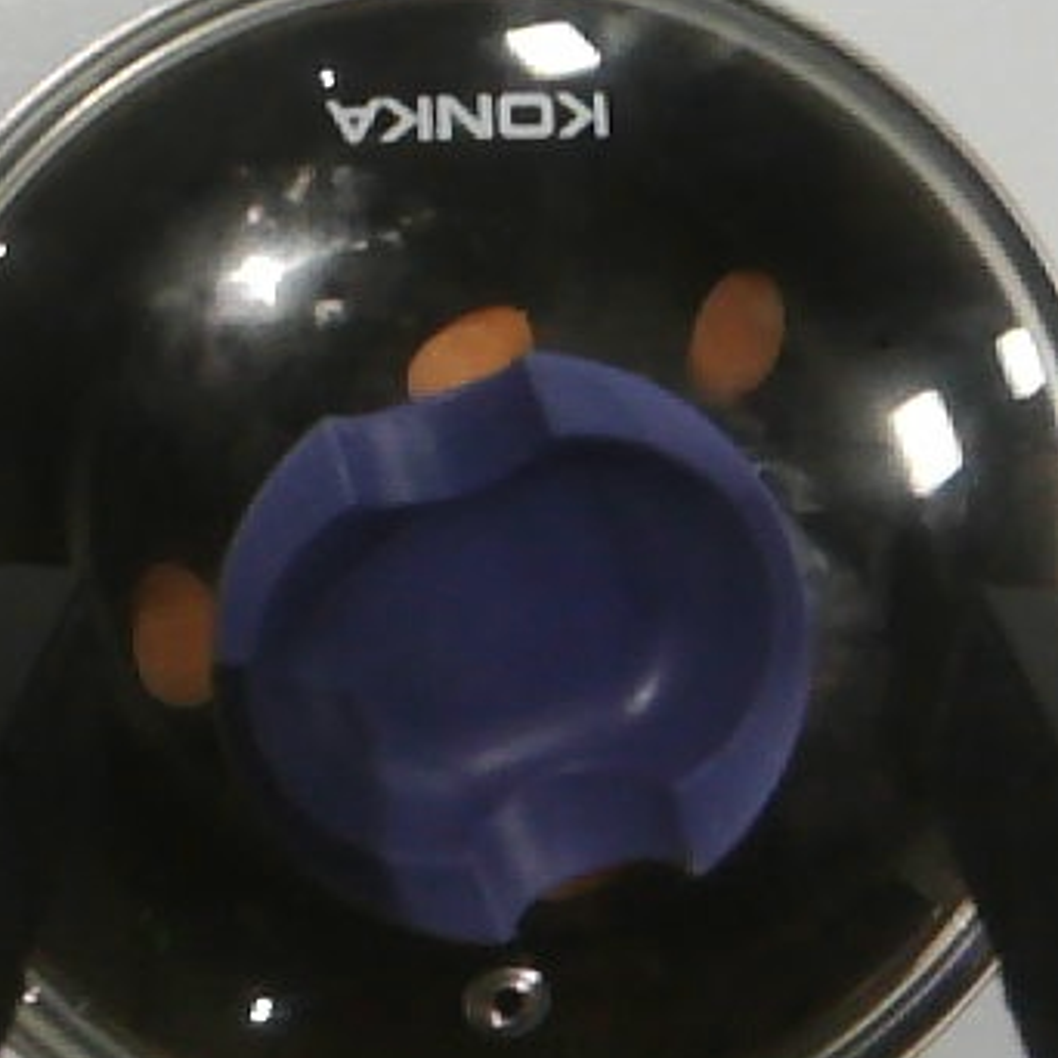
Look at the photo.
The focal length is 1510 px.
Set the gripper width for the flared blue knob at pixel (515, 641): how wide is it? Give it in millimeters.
61 millimeters
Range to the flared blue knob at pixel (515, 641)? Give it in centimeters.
15.5 centimeters
